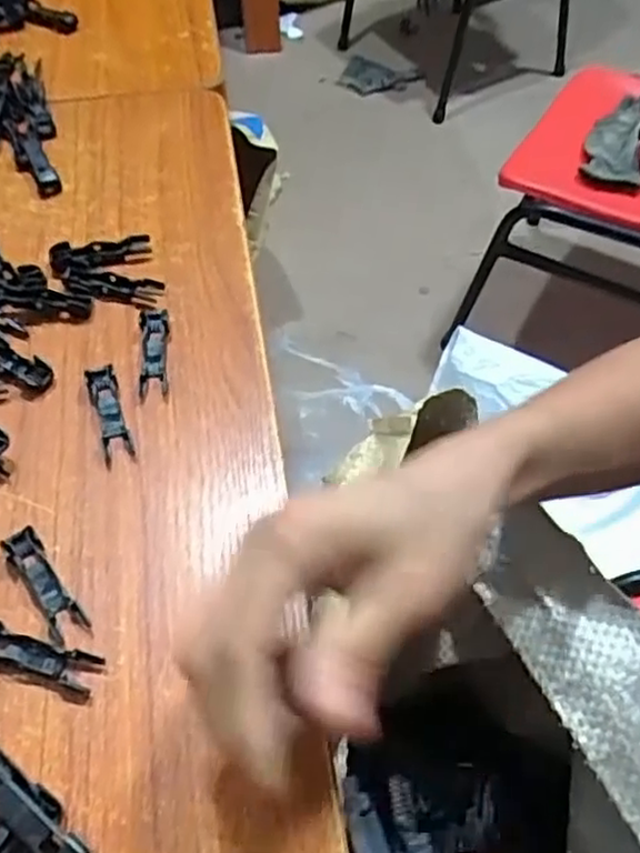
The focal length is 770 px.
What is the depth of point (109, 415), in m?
0.361
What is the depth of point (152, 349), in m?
0.384
